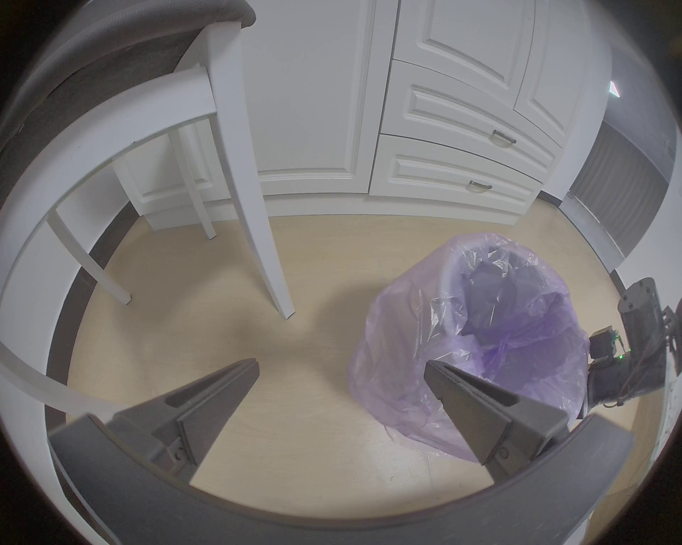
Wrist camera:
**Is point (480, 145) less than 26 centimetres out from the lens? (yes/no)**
No

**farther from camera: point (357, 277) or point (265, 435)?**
The farther one is point (357, 277).

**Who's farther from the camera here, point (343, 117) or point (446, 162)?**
Point (446, 162) is further.

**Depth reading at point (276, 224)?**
Around 54.0 centimetres.

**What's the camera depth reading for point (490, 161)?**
Estimated at 42.9 centimetres.

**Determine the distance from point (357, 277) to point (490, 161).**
I get 57.0 centimetres.

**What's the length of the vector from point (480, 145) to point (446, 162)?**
Best guess: 12.5 centimetres.

